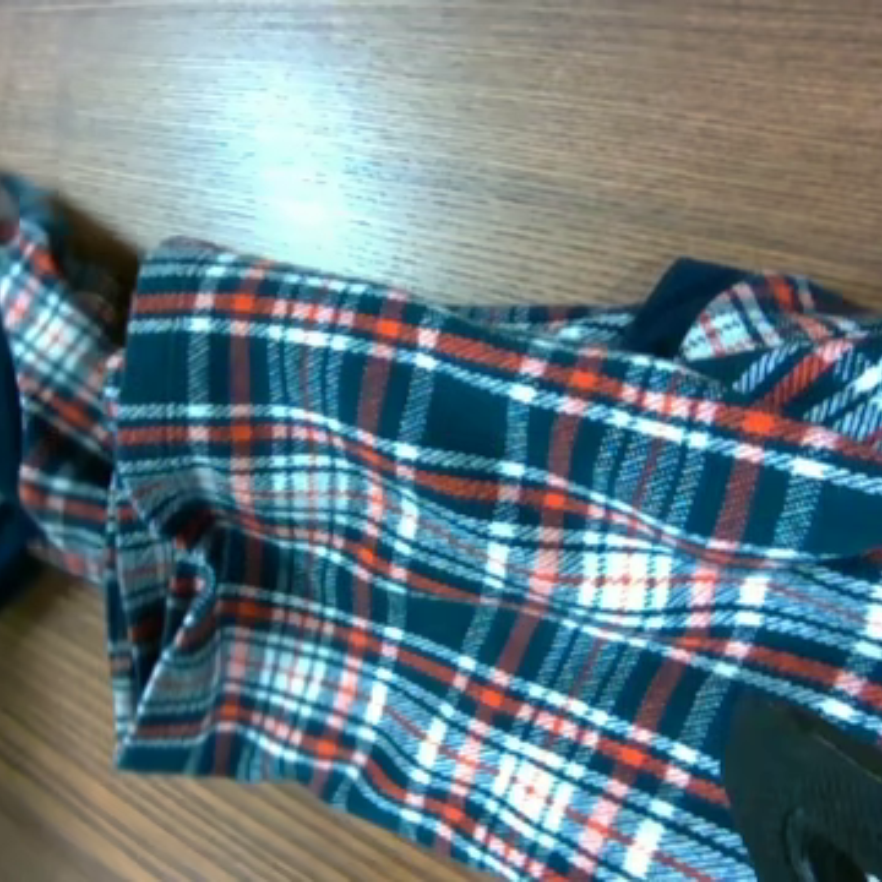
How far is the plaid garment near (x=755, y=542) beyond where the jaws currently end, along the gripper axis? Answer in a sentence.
In the pointing direction, the distance still to close between the jaws and the plaid garment near (x=755, y=542) is 8.2 centimeters.
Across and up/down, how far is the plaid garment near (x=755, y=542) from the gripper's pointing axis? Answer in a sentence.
The sideways and vertical offset from the gripper's axis to the plaid garment near (x=755, y=542) is 8.8 centimeters to the right and 2.4 centimeters down.
